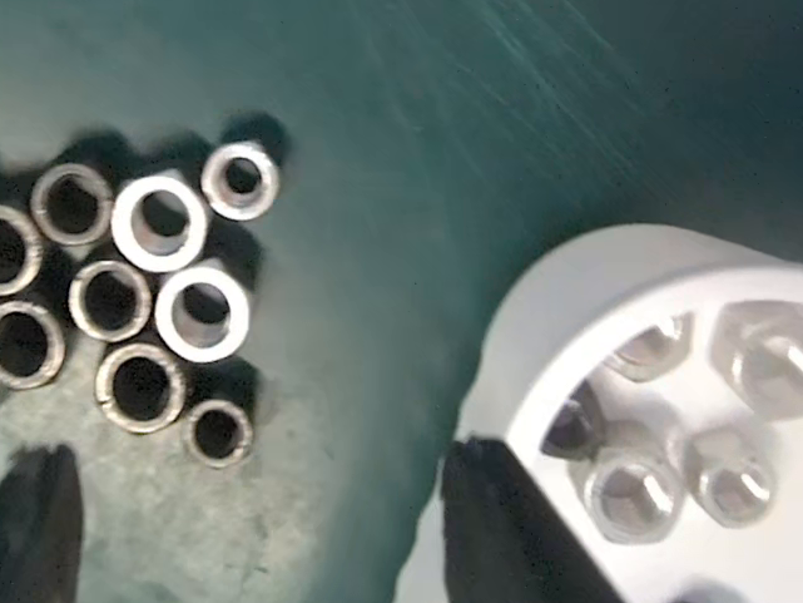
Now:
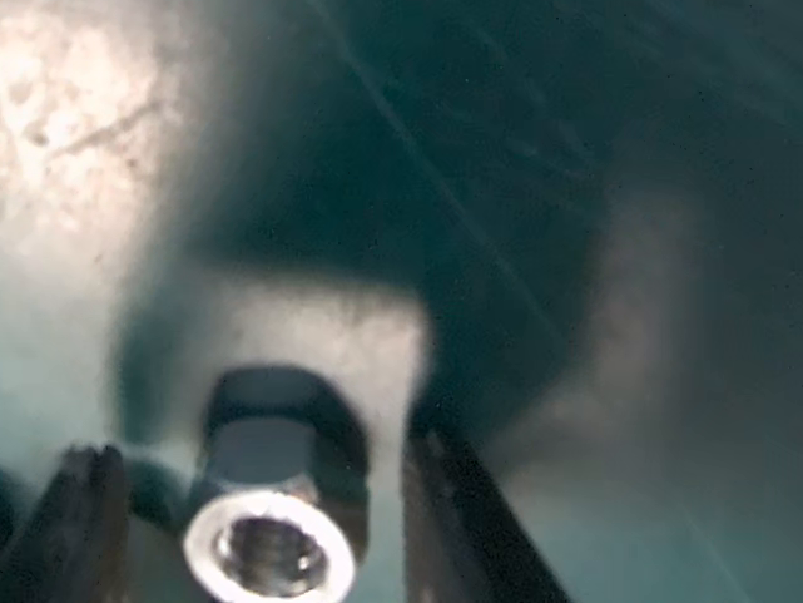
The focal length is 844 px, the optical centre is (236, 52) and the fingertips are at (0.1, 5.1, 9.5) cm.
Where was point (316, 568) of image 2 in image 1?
[260, 188]
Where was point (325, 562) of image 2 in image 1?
[264, 185]
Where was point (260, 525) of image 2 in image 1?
[239, 162]
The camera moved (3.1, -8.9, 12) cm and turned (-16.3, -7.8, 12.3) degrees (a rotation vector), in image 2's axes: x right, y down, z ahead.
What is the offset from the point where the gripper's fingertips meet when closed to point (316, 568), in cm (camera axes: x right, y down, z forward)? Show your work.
Same point in image 1: (260, 188)
Lens distortion: small
Without the rotation = (260, 188) rotated by (16.3, 7.8, -12.3) degrees = (379, -73)
Parallax in y = -73 − 568 = -641 px
Pixels from centre = -73 − 52 = -125 px
Depth = (focal length × move down − pixels from centre × move ahead) / parallax = (844 × (-8.9) − (-125) × 12) / (-641) = (-7511.6 − (-1500)) / (-641) = -6011.6 / (-641) = 9.4 cm
Right of the camera ≈ 0.9 cm
Down from the camera ≈ 5.4 cm
From the fingertips = (right, down, depth) − fingertips = (0.9, 5.4, 9.4) − (0.1, 5.1, 9.5) = (0.8, 0.3, -0.1) cm
Is that point where the fingertips would close? yes
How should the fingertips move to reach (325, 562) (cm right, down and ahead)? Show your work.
Same point in image 1: (264, 185)
Lens distortion: small
Without the rotation = (264, 185) rotated by (16.3, 7.8, -12.3) degrees = (382, -77)
Parallax in y = -77 − 562 = -639 px
Pixels from centre = -77 − 52 = -129 px
Depth = (focal length × move down − pixels from centre × move ahead) / parallax = (844 × (-8.9) − (-129) × 12) / (-639) = (-7511.6 − (-1548)) / (-639) = -5963.6 / (-639) = 9.3 cm
Right of the camera ≈ 1.0 cm
Down from the camera ≈ 5.3 cm
From the fingertips = (right, down, depth) − fingertips = (1.0, 5.3, 9.3) − (0.1, 5.1, 9.5) = (0.9, 0.2, -0.2) cm
Is that point where the fingertips would close? yes
